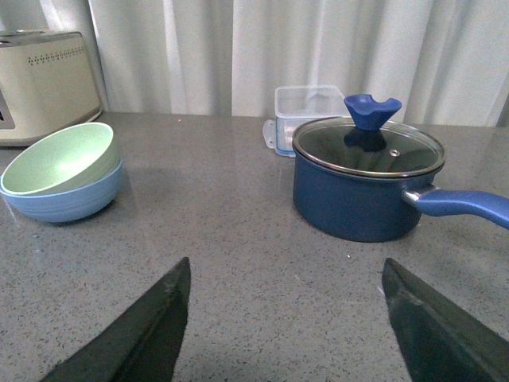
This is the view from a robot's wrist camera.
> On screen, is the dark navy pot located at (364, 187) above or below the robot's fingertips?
above
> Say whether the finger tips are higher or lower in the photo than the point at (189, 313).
higher
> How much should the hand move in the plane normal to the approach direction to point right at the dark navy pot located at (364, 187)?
right: 3.8 inches / down: 3.0 inches
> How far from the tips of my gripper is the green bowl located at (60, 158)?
~16.8 inches
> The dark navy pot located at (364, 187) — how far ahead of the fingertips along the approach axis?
~7.6 inches
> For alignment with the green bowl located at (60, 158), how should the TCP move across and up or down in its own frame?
left: 10.7 inches / down: 3.9 inches
